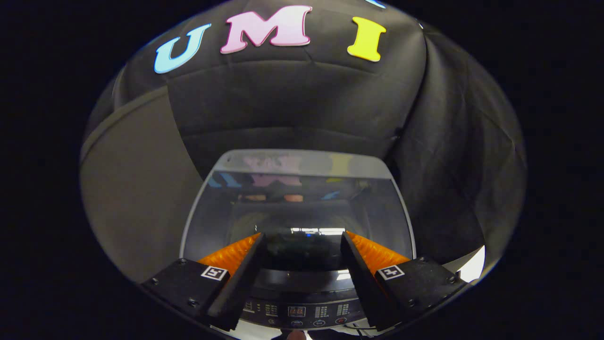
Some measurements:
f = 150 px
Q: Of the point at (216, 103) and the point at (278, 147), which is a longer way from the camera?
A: the point at (278, 147)
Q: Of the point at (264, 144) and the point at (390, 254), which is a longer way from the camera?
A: the point at (264, 144)
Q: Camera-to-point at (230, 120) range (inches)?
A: approximately 22.4 inches
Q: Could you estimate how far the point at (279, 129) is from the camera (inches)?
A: approximately 25.0 inches
